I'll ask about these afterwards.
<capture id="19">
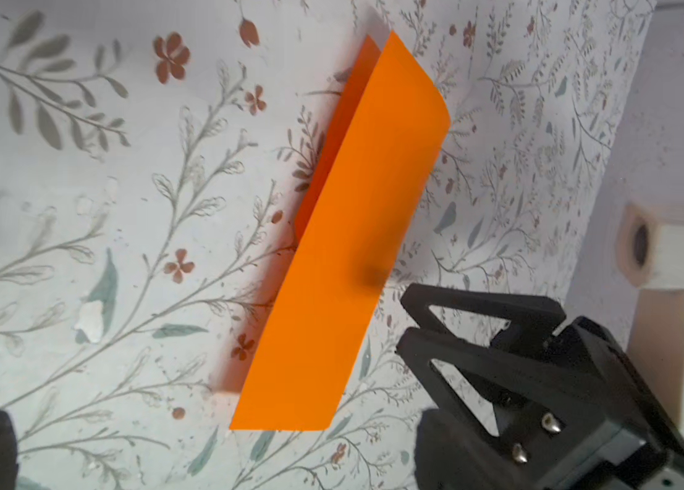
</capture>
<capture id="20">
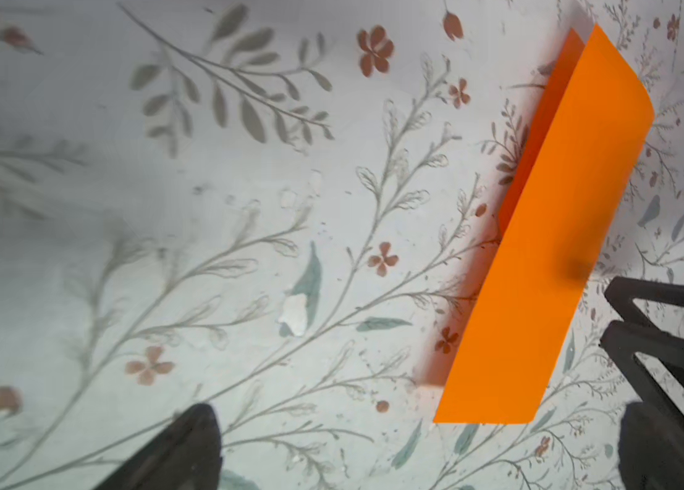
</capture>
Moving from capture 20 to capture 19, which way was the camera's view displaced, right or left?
right
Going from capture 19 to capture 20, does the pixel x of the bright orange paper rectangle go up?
yes
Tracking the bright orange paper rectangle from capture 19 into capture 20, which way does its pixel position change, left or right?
right
